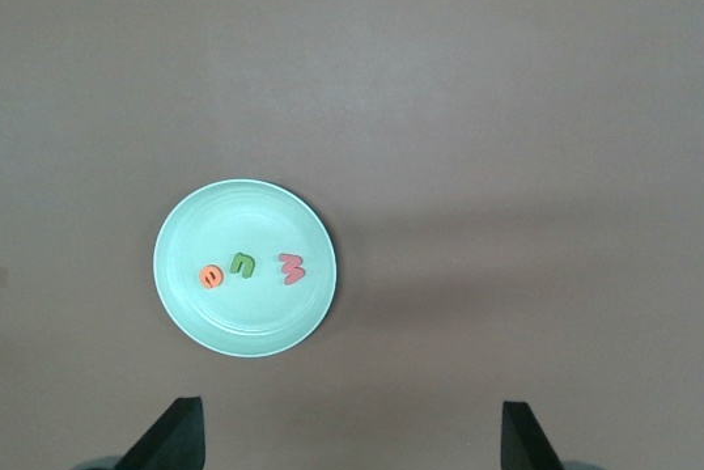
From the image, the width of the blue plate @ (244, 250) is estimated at 197 millimeters.
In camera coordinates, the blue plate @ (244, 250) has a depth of 564 millimeters.
